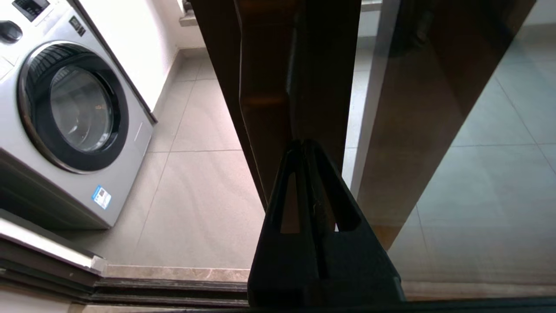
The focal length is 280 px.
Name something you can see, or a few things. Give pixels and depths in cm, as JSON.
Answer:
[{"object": "floor track", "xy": [173, 293], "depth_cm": 105.0}]

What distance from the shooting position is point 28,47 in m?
0.842

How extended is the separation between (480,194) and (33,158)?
5.383 feet

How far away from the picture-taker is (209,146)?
1.442m

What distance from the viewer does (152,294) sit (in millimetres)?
1057

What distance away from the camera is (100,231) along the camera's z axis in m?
1.255

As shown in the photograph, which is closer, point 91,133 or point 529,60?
point 91,133

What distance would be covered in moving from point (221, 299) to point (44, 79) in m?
0.949

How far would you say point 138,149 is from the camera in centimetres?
137.8

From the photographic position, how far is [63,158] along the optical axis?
93.9 cm

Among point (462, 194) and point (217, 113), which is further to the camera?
point (217, 113)

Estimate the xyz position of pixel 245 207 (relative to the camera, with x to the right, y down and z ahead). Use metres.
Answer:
(-0.150, 0.219, 1.231)

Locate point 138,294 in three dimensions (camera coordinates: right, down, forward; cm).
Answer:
(-54.1, 52.4, 105.9)

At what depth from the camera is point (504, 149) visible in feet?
4.050

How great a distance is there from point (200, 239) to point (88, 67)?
80.7 cm

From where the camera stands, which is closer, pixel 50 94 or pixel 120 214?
pixel 50 94

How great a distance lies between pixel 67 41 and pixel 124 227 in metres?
0.785

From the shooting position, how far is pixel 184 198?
1.303 meters
